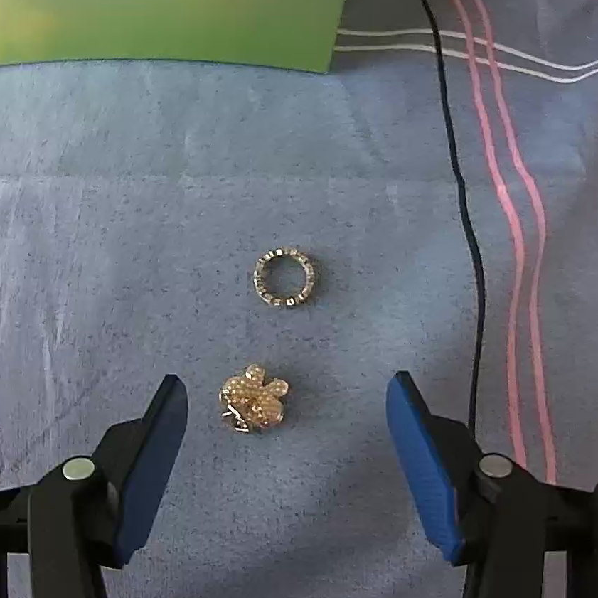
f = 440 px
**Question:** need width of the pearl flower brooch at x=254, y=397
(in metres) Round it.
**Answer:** about 0.02 m

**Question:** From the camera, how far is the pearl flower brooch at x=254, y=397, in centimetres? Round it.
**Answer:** about 15 cm

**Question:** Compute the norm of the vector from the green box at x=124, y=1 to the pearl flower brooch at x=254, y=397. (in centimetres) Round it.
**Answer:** about 17 cm

